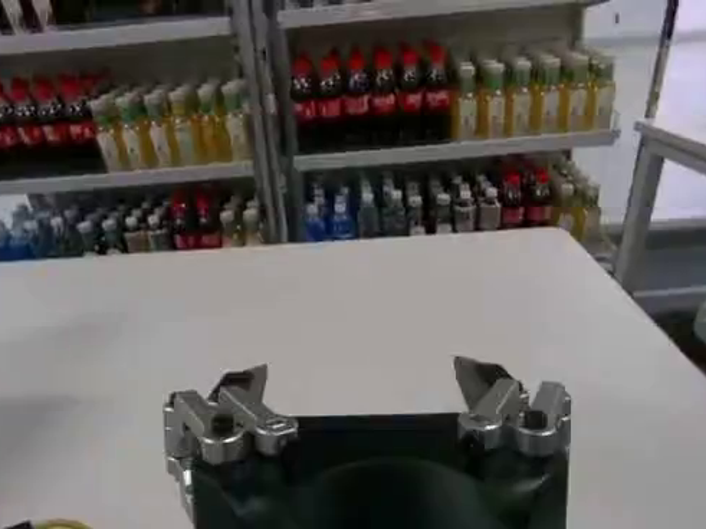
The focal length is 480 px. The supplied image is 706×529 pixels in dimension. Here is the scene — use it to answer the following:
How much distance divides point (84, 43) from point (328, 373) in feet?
3.96

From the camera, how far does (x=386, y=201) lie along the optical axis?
1.38 metres

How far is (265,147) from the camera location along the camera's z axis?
1.22 m

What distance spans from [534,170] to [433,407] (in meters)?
1.20

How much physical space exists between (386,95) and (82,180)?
86.5 cm

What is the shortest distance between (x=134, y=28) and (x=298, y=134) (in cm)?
47.2

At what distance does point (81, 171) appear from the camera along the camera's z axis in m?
1.33

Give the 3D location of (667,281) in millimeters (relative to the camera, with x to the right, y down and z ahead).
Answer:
(1280, 68, 1919)

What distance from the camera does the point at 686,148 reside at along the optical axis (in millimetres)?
984

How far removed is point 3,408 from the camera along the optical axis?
1.322ft

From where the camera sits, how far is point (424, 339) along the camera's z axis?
17.70 inches

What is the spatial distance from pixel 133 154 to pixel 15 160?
34.4 cm

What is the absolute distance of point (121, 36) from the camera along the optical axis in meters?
1.19

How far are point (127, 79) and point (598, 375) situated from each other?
5.199ft

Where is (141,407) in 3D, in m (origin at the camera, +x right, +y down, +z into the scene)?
(-0.177, 0.120, 0.395)

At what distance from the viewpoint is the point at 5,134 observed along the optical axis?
1291 mm

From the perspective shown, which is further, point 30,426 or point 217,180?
point 217,180

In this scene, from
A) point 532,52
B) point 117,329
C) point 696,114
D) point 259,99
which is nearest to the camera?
point 117,329

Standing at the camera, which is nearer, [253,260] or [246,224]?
[253,260]

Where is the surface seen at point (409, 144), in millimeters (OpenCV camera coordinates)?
(153, -326, 1306)

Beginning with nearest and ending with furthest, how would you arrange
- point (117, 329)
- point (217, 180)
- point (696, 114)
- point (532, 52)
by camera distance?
point (117, 329) < point (532, 52) < point (217, 180) < point (696, 114)

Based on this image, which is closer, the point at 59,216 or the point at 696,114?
the point at 59,216

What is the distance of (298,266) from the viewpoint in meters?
0.60
